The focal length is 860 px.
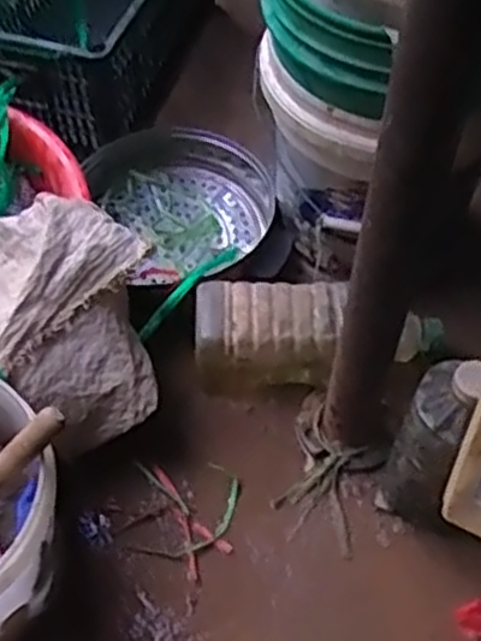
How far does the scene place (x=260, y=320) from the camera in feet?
3.316

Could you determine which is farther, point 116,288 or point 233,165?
point 233,165

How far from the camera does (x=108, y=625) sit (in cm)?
91.4

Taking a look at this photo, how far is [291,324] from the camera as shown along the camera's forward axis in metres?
1.009

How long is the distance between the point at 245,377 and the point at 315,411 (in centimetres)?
9.6

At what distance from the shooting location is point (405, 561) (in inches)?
38.24

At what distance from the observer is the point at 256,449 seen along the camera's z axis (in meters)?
1.037

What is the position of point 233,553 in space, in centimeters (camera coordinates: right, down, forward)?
(-0.8, 25.7, 97.7)

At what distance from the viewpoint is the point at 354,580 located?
95.8 centimetres

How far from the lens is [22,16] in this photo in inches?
53.42

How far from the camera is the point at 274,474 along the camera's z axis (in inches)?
40.29

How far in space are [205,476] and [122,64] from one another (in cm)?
57.6

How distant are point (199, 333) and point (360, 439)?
228 millimetres

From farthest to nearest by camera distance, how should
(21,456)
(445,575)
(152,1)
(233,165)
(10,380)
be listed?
(233,165)
(152,1)
(445,575)
(10,380)
(21,456)

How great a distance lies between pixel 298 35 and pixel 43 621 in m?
0.652

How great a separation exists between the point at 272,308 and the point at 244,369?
0.079 metres

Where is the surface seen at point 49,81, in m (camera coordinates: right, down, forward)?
(-0.261, -0.328, 1.154)

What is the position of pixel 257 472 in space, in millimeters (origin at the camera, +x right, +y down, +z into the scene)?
(19, 175, 1024)

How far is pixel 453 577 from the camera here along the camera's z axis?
0.970m

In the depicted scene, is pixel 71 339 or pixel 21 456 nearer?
pixel 21 456

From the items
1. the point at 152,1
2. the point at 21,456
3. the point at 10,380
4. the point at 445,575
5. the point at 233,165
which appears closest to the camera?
the point at 21,456

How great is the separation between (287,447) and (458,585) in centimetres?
23.2
